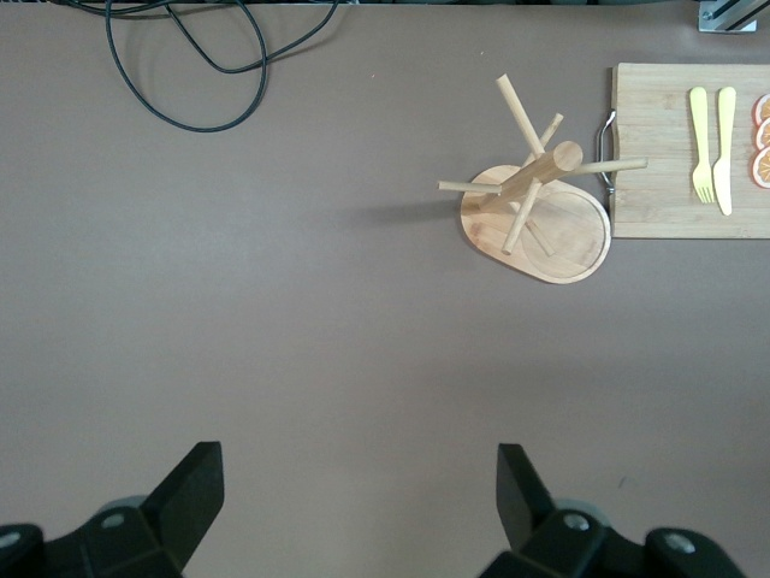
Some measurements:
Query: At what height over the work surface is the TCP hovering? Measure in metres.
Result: about 0.500 m
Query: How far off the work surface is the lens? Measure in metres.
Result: about 0.661 m
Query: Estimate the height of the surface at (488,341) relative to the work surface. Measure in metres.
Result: about 0.000 m
